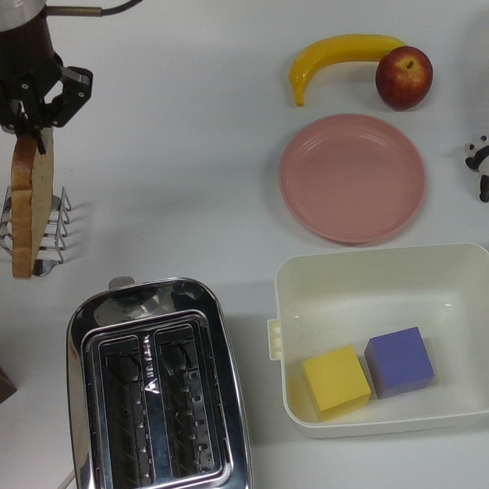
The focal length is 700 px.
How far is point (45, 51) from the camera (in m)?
0.57
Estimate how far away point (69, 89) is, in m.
0.61
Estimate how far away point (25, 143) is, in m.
0.67
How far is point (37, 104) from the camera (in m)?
0.61
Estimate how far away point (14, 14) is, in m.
0.51
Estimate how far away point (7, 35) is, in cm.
52.5
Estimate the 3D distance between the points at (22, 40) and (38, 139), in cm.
14.3
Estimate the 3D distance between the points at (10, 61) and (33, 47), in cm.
2.0
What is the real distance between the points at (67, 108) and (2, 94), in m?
0.05
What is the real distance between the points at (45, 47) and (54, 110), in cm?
8.8
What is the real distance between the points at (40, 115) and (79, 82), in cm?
5.0
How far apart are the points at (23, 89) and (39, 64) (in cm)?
3.9
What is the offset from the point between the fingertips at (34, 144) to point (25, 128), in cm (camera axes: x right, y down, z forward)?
-0.2, -1.3, -1.8
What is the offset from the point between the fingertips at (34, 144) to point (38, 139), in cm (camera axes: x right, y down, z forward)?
1.3, -0.1, -2.2
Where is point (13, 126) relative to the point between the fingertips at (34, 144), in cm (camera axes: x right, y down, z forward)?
-0.2, -1.1, -4.2
